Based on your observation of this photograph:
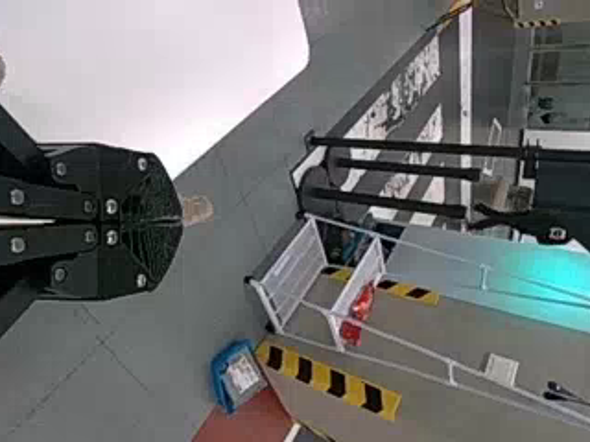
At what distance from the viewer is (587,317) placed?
1.825m

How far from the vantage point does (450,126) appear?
463.9cm

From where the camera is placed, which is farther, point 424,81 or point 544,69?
point 544,69

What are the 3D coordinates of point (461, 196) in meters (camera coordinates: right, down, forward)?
(2.422, -0.361, 5.678)

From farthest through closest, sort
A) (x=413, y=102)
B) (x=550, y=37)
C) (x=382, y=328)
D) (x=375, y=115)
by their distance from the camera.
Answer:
(x=550, y=37)
(x=413, y=102)
(x=375, y=115)
(x=382, y=328)

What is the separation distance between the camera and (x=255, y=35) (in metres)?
0.648

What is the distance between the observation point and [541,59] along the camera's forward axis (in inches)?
338.71

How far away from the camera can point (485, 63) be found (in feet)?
18.418

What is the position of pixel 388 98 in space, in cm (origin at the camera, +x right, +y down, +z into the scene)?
(72.2, -94.9, 305.6)

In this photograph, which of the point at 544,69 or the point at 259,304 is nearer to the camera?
the point at 259,304

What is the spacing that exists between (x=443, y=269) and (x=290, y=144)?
3.731ft

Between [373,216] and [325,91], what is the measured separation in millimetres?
983

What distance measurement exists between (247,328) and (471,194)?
5193mm

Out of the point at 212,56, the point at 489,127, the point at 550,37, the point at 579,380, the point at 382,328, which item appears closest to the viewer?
the point at 212,56

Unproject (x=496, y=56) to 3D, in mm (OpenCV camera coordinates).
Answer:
(3228, -2640, 6186)

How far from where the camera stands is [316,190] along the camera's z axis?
2.323 m

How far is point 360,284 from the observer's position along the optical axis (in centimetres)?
200.0

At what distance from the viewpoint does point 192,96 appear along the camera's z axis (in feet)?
1.867

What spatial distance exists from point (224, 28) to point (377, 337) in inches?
68.78

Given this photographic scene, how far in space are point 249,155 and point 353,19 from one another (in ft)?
4.166

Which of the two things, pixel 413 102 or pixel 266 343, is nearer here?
pixel 266 343

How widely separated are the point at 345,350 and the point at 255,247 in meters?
0.686

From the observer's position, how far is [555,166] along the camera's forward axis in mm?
1598
